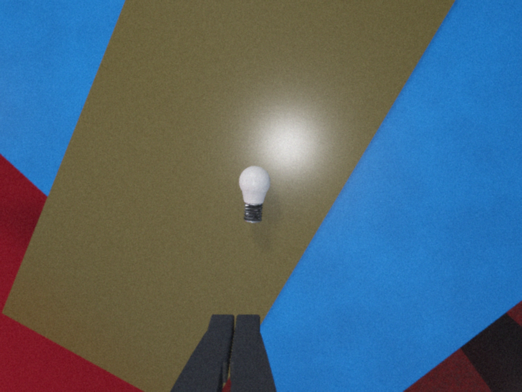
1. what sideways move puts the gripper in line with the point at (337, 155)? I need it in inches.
Right: 2.9 in
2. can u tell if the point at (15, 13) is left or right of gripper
Left
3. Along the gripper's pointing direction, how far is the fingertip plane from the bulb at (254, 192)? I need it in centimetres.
Roughly 17.6 cm
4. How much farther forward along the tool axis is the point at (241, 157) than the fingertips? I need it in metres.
Roughly 0.202 m
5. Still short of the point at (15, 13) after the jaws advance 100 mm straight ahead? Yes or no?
Yes
